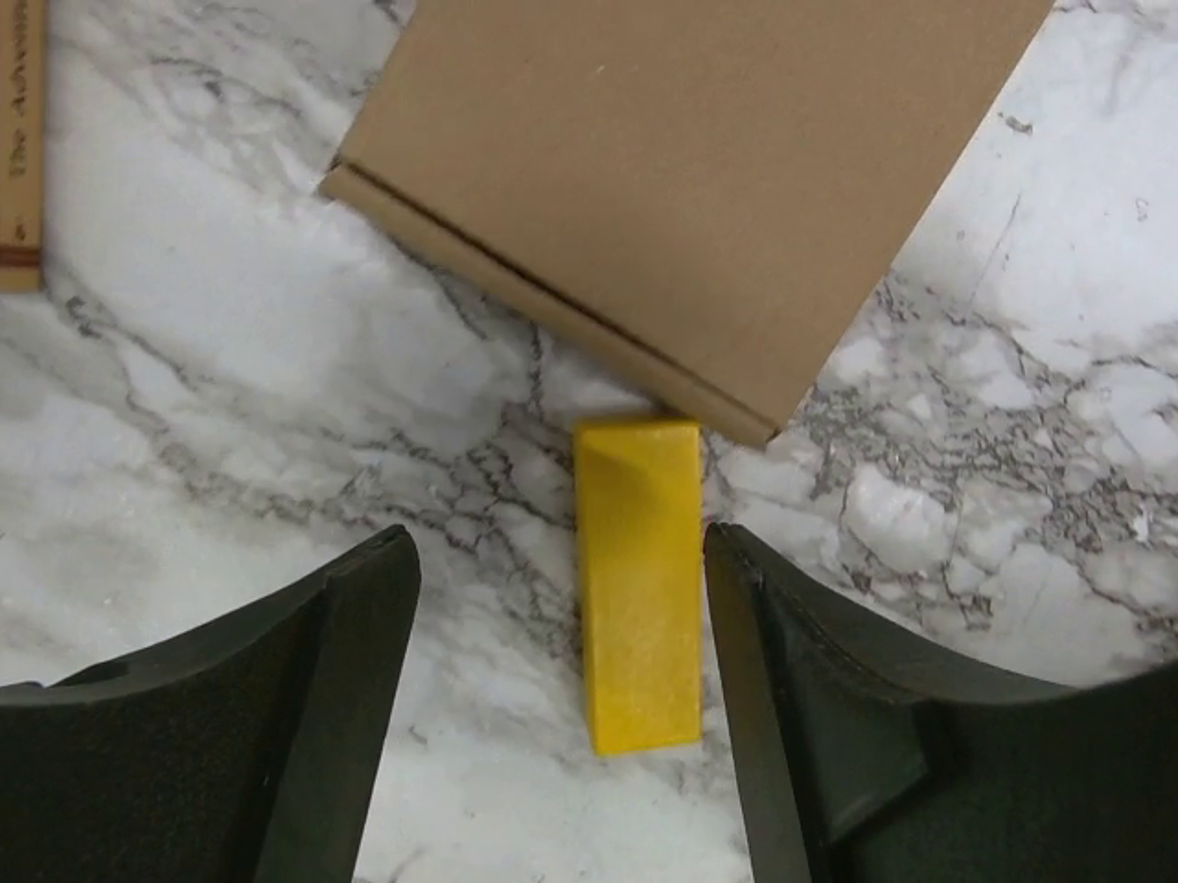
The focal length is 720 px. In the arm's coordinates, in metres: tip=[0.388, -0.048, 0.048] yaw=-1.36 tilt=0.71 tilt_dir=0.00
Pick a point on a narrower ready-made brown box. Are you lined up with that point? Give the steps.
Narrower ready-made brown box: at (30, 206)
Spot straight below the gripper: (542, 499)
Error right in the picture ≈ -0.104 m
Error up in the picture ≈ 0.068 m
Picture right, in the arm's axes = (cos(yaw), sin(yaw)) = (cos(-1.36), sin(-1.36)) = (0.209, -0.978)
Picture up, in the arm's axes = (-sin(yaw), cos(yaw)) = (0.978, 0.209)
Move = error right × picture right + error up × picture up = -0.104 × (0.209, -0.978) + 0.068 × (0.978, 0.209) = (0.045, 0.116) m
Target = tip + move = (0.388, -0.048) + (0.045, 0.116) = (0.433, 0.068) m
Distance to move = √(0.045² + 0.116²) = 0.124 m
Lined up (within 0.02 m)? 0.124 ≥ 0.02, so no
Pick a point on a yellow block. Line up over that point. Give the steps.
Yellow block: at (635, 464)
Spot straight below the gripper: (542, 499)
Error right in the picture ≈ 0.021 m
Error up in the picture ≈ 0.011 m
Picture right, in the arm's axes = (cos(yaw), sin(yaw)) = (cos(-1.36), sin(-1.36)) = (0.209, -0.978)
Picture up, in the arm's axes = (-sin(yaw), cos(yaw)) = (0.978, 0.209)
Move = error right × picture right + error up × picture up = 0.021 × (0.209, -0.978) + 0.011 × (0.978, 0.209) = (0.015, -0.018) m
Target = tip + move = (0.388, -0.048) + (0.015, -0.018) = (0.403, -0.066) m
Distance to move = √(0.015² + (-0.018)²) = 0.023 m
Already lined up (within 0.02 m)? 0.023 ≥ 0.02, so no
